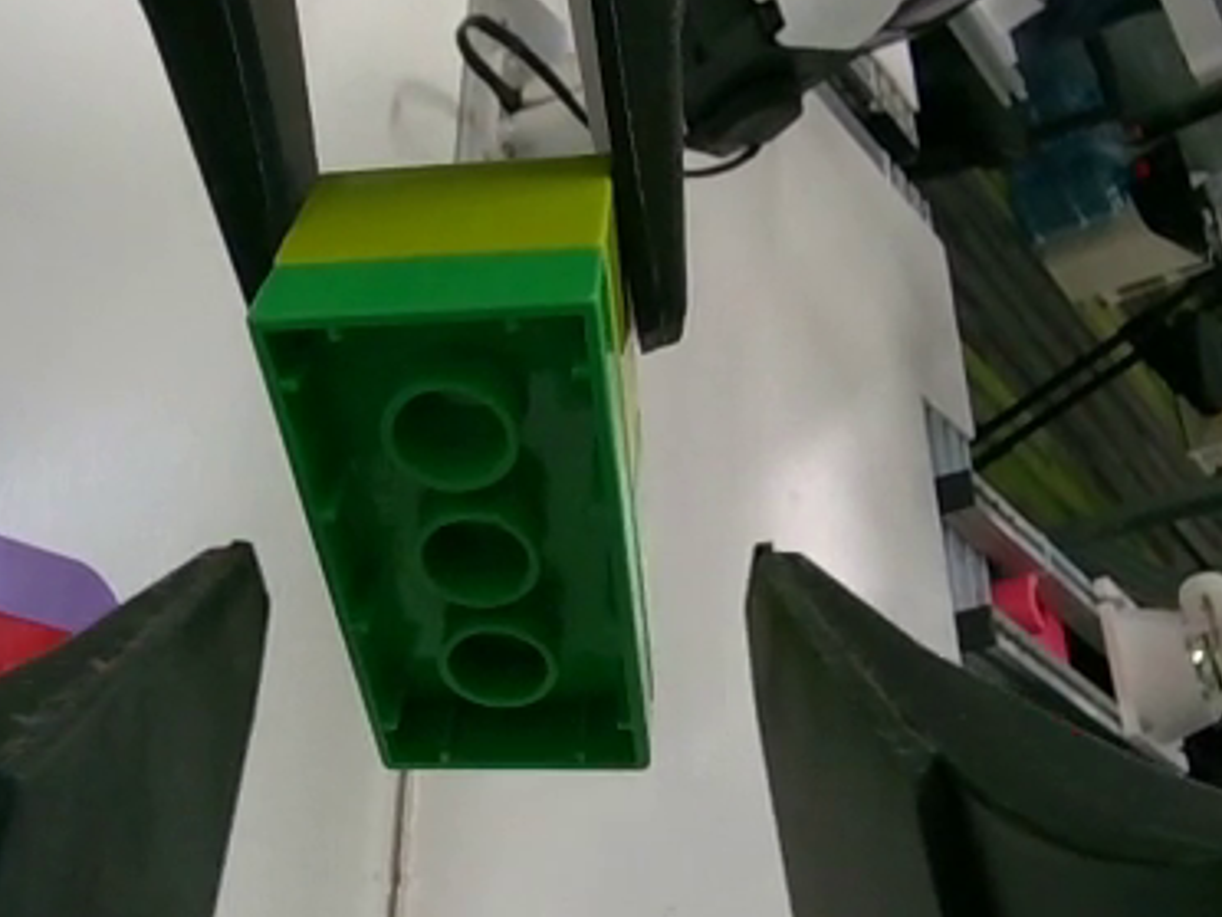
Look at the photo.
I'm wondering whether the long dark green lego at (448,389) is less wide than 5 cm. yes
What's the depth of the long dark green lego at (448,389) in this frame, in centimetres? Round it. I'd estimate 12 cm.
